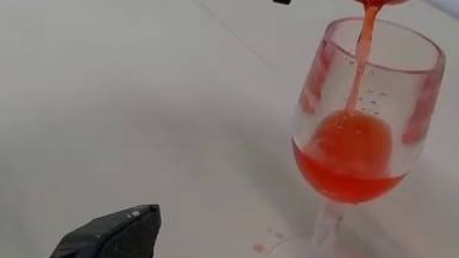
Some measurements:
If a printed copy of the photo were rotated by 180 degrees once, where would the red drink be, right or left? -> Left.
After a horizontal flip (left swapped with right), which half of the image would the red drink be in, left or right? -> Left.
